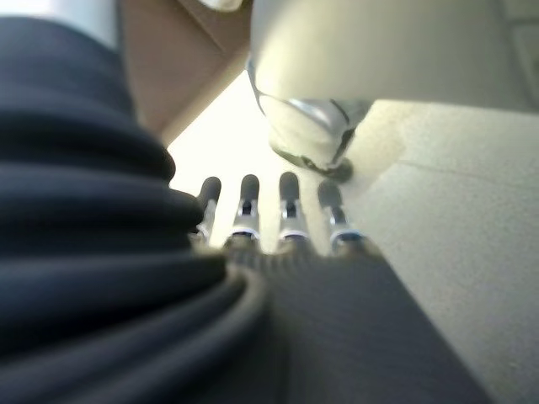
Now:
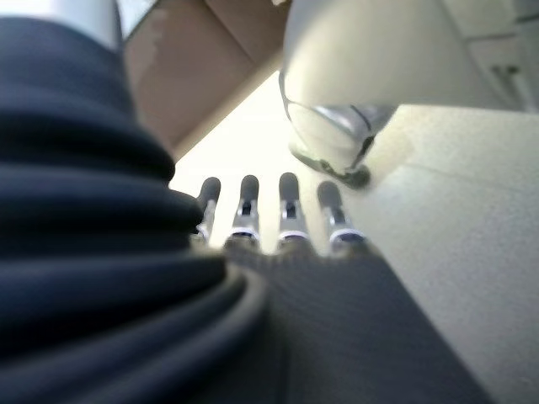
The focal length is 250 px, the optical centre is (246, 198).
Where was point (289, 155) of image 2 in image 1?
[271, 151]
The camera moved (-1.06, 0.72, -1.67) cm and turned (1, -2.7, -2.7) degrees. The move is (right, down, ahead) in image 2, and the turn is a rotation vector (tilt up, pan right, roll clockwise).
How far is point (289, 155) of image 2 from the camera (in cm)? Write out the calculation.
Same point in image 1: (271, 151)
Lens distortion: small
With the camera's turn undone = (271, 151) rotated by (-1, 2.7, 2.7) degrees = (285, 157)
Disparity in x = 285 - 289 = -4 px, too small to triangulate
Estimated depth: about 49.4 cm
